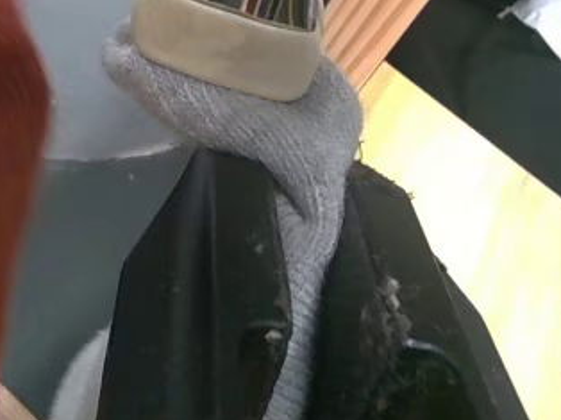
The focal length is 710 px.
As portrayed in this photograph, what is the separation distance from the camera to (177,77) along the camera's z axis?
76 millimetres

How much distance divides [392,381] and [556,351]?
0.437 m

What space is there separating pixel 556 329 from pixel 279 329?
1.493 feet

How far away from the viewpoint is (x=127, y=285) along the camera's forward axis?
2.86 inches

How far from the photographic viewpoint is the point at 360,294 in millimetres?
70

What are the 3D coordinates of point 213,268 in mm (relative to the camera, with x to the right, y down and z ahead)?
(-6, 5, 64)

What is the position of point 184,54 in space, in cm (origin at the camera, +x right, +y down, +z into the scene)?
(-1.0, -1.7, 7.5)

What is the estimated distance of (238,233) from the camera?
67 mm

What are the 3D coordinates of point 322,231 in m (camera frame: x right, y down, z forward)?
(0.004, 0.002, 0.075)

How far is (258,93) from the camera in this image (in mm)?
77

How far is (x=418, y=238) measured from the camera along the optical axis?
7.5cm

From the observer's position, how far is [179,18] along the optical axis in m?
0.073

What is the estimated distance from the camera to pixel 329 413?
0.071 m

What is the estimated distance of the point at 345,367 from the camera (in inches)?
2.73
